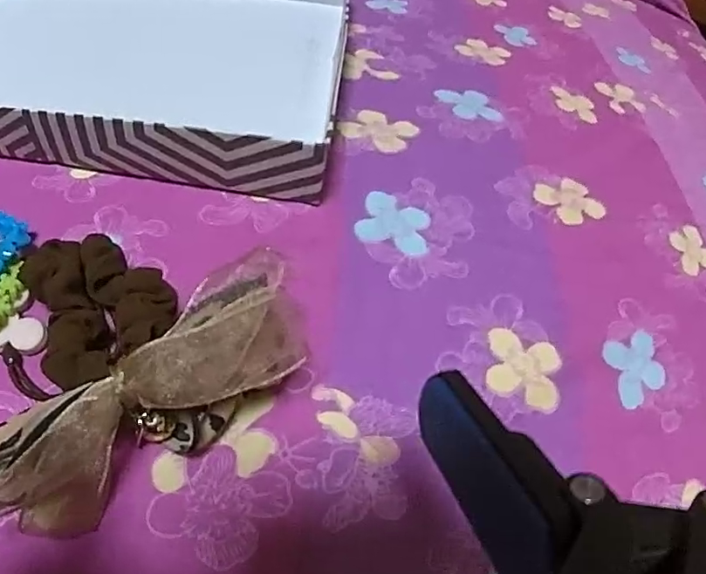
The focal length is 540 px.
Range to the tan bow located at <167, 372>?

around 0.15 m

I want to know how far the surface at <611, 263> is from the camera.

around 0.26 m

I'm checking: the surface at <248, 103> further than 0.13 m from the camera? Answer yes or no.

yes

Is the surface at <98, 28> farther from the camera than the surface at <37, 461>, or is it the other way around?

the surface at <98, 28>

